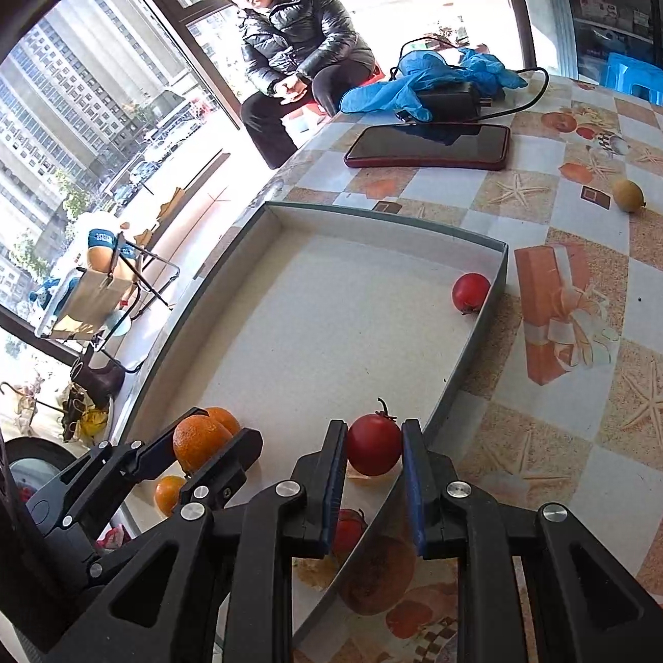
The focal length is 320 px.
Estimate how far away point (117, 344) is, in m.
1.302
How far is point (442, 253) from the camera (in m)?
0.188
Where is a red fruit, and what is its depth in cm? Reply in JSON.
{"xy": [375, 445], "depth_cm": 10.7}
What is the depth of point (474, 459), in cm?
14.8
